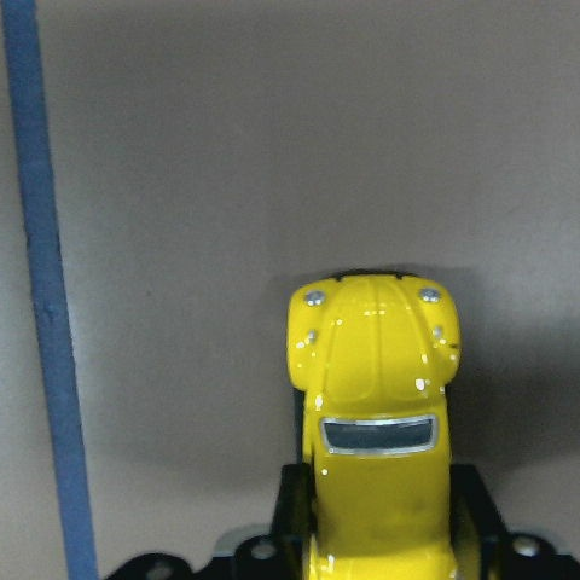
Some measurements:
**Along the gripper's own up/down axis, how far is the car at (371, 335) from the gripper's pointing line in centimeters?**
up by 4.8 cm

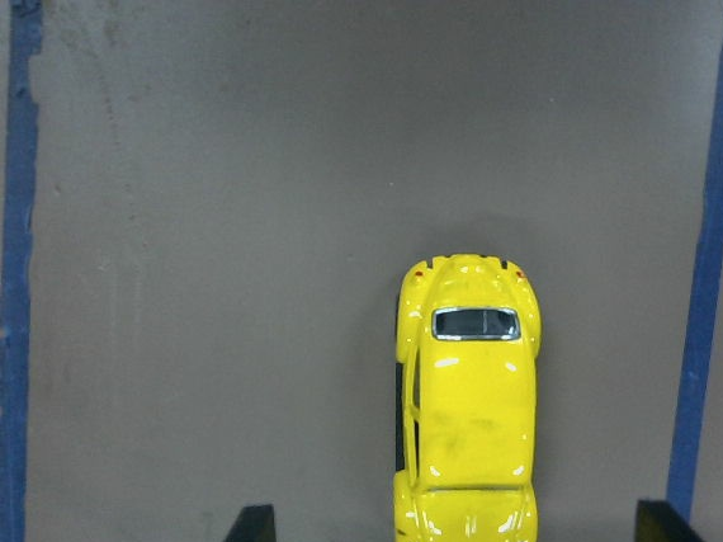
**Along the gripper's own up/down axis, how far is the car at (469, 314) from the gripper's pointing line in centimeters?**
up by 5.4 cm

